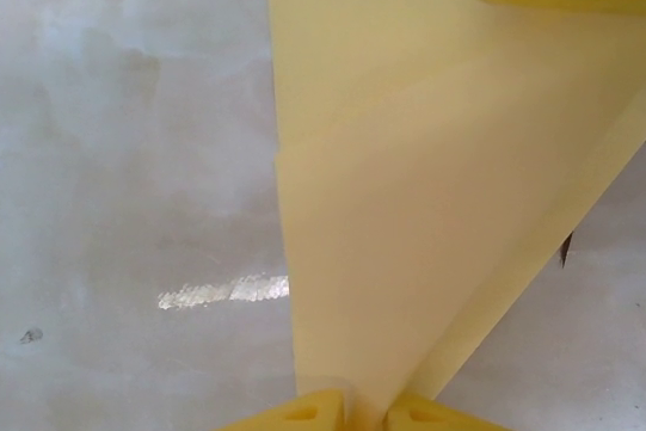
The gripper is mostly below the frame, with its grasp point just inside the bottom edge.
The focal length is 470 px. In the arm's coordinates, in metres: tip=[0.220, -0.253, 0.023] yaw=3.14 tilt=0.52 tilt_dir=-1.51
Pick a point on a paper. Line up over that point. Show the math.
Paper: at (447, 118)
Where the gripper would land: (365, 413)
Offset right in the image ≈ 0.018 m
Offset up in the image ≈ 0.062 m
Image right, in the arm's axes = (cos(yaw), sin(yaw)) = (cos(3.14), sin(3.14)) = (-1.000, 0.002)
Image up, in the arm's axes = (-sin(yaw), cos(yaw)) = (-0.002, -1.000)
Move = offset right * image right + offset up * image up = 0.018 * (-1.000, 0.002) + 0.062 * (-0.002, -1.000) = (-0.018, -0.062) m
Goal = tip + move = (0.220, -0.253) + (-0.018, -0.062) = (0.202, -0.315) m
Distance to move = sqrt((-0.018)^2 + (-0.062)^2) = 0.065 m
Lined up before the move (within 0.02 m)? 0.065 >= 0.02, so no
